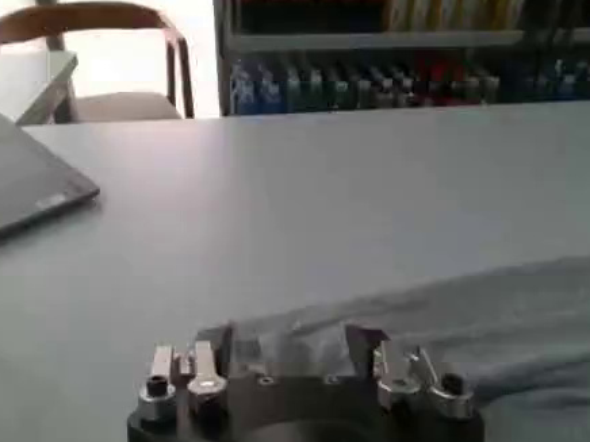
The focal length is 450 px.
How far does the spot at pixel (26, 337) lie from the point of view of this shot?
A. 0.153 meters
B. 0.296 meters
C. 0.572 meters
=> B
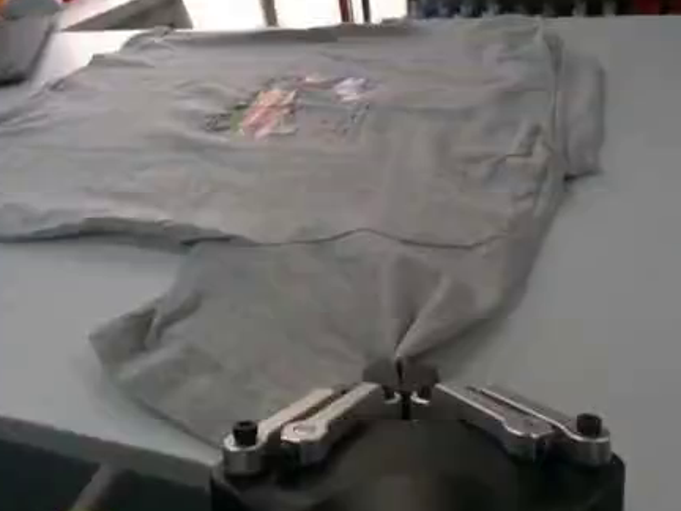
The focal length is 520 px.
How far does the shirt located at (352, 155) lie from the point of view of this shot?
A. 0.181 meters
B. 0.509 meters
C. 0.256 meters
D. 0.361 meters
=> D
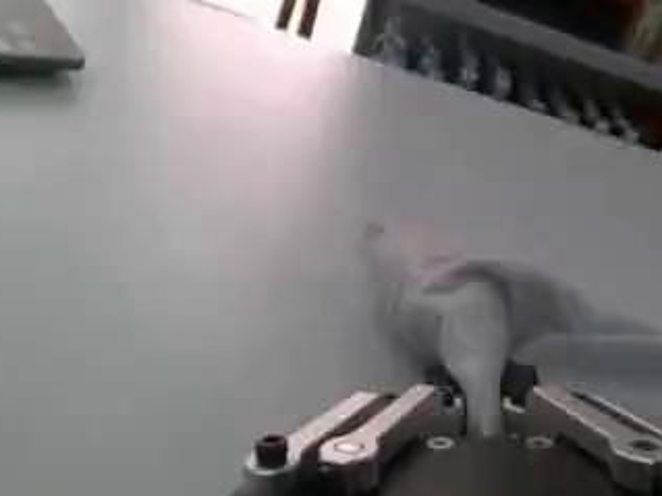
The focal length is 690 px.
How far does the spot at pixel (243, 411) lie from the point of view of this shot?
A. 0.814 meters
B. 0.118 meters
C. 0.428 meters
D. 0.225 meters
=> D
